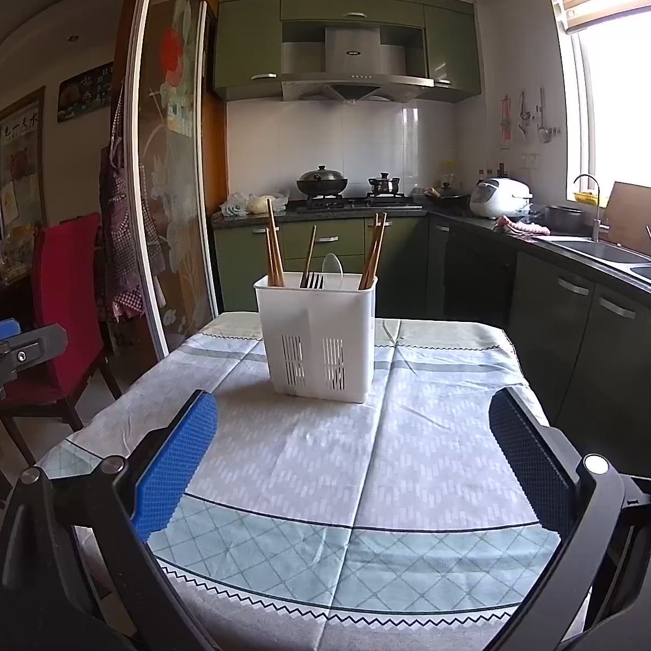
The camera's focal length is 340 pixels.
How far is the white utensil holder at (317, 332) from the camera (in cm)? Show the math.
Actual size: about 13.9 cm
Opposite edges: (262, 335), (373, 339)
Apparent size = sqrt((373 - 262)^2 + (339 - 335)^2) = 111 px
Depth = focal length * actual size / apparent size = 340 * 13.9 / 111 = 42.6 cm
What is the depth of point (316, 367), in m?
0.414
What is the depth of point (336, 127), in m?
2.157
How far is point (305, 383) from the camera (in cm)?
42.8
